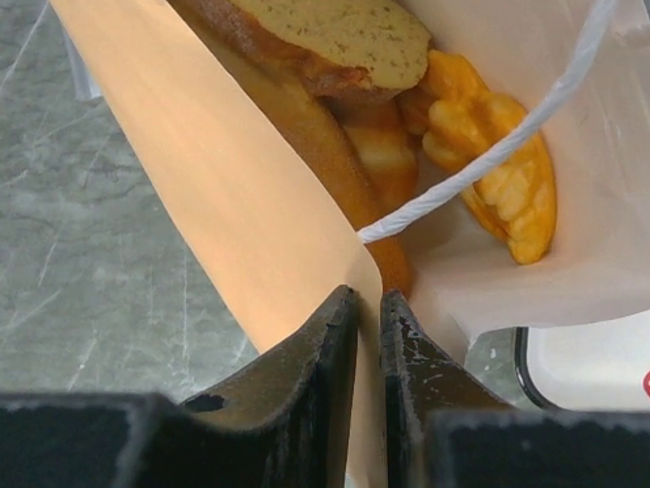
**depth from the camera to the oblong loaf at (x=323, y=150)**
Roughly 232 mm

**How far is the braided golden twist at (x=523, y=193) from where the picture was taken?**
Roughly 224 mm

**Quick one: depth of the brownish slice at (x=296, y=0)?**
Roughly 227 mm

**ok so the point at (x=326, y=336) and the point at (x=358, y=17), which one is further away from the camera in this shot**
The point at (x=358, y=17)

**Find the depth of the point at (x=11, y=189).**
Roughly 397 mm

